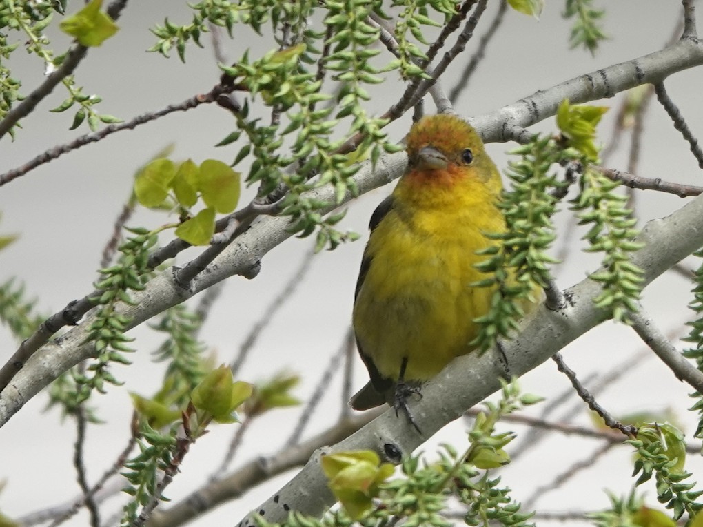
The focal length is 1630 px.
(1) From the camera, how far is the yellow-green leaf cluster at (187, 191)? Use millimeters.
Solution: 570 mm.
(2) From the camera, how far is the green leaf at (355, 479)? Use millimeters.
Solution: 541 mm.
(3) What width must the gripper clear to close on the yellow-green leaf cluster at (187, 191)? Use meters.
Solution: 0.037 m.
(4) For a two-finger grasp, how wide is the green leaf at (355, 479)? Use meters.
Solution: 0.021 m.
